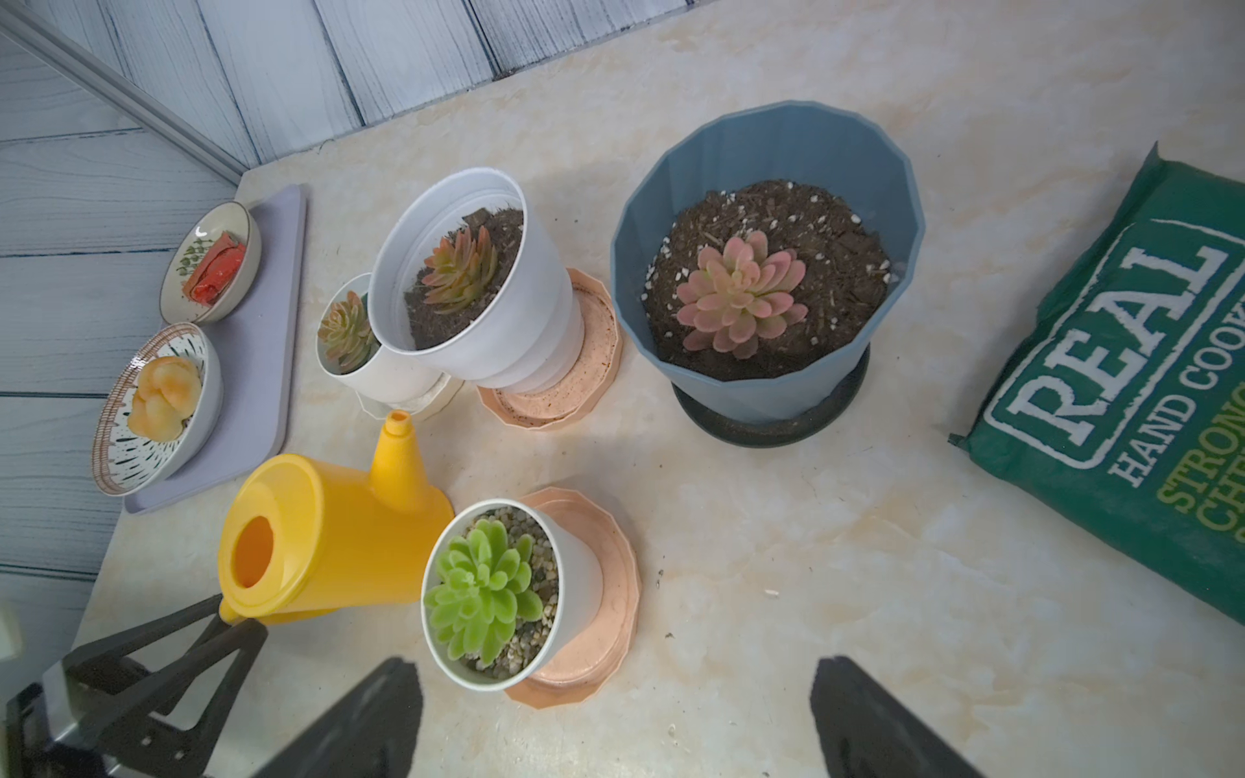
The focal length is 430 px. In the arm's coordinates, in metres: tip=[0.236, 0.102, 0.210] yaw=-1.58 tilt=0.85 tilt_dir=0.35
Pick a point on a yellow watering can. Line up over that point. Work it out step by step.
Yellow watering can: pixel (331, 533)
Going straight down, the gripper lands at: (736, 603)
Offset right in the image ≈ -0.215 m
Offset up in the image ≈ 0.035 m
Image right, in the arm's axes = (cos(yaw), sin(yaw)) = (cos(-1.58), sin(-1.58)) = (-0.009, -1.000)
Image up, in the arm's axes = (-sin(yaw), cos(yaw)) = (1.000, -0.009)
Move = offset right × image right + offset up × image up = -0.215 × (-0.009, -1.000) + 0.035 × (1.000, -0.009) = (0.037, 0.215) m
Goal = tip + move = (0.236, 0.102) + (0.037, 0.215) = (0.273, 0.317) m
Distance to move = √(0.037² + 0.215²) = 0.218 m
Lined up to begin with (within 0.02 m)? 0.218 ≥ 0.02, so no
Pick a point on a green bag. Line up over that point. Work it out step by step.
Green bag: pixel (1109, 425)
Going straight down, the gripper lands at: (736, 603)
Offset right in the image ≈ 0.186 m
Offset up in the image ≈ 0.083 m
Image right, in the arm's axes = (cos(yaw), sin(yaw)) = (cos(-1.58), sin(-1.58)) = (-0.009, -1.000)
Image up, in the arm's axes = (-sin(yaw), cos(yaw)) = (1.000, -0.009)
Move = offset right × image right + offset up × image up = 0.186 × (-0.009, -1.000) + 0.083 × (1.000, -0.009) = (0.081, -0.187) m
Goal = tip + move = (0.236, 0.102) + (0.081, -0.187) = (0.317, -0.085) m
Distance to move = √(0.081² + (-0.187)²) = 0.204 m
Lined up to begin with (within 0.02 m)? 0.204 ≥ 0.02, so no
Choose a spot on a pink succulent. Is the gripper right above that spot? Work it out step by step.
Pink succulent: pixel (741, 306)
Going straight down, the gripper lands at: (736, 603)
Offset right in the image ≈ 0.025 m
Offset up in the image ≈ 0.129 m
Image right, in the arm's axes = (cos(yaw), sin(yaw)) = (cos(-1.58), sin(-1.58)) = (-0.009, -1.000)
Image up, in the arm's axes = (-sin(yaw), cos(yaw)) = (1.000, -0.009)
Move = offset right × image right + offset up × image up = 0.025 × (-0.009, -1.000) + 0.129 × (1.000, -0.009) = (0.129, -0.026) m
Goal = tip + move = (0.236, 0.102) + (0.129, -0.026) = (0.365, 0.076) m
Distance to move = √(0.129² + (-0.026)²) = 0.132 m
Lined up (within 0.02 m)? 0.132 ≥ 0.02, so no
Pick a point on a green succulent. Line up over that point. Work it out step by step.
Green succulent: pixel (482, 598)
Going straight down, the gripper lands at: (736, 603)
Offset right in the image ≈ -0.107 m
Offset up in the image ≈ 0.005 m
Image right, in the arm's axes = (cos(yaw), sin(yaw)) = (cos(-1.58), sin(-1.58)) = (-0.009, -1.000)
Image up, in the arm's axes = (-sin(yaw), cos(yaw)) = (1.000, -0.009)
Move = offset right × image right + offset up × image up = -0.107 × (-0.009, -1.000) + 0.005 × (1.000, -0.009) = (0.006, 0.107) m
Goal = tip + move = (0.236, 0.102) + (0.006, 0.107) = (0.242, 0.209) m
Distance to move = √(0.006² + 0.107²) = 0.107 m
Lined up to begin with (within 0.02 m)? 0.107 ≥ 0.02, so no
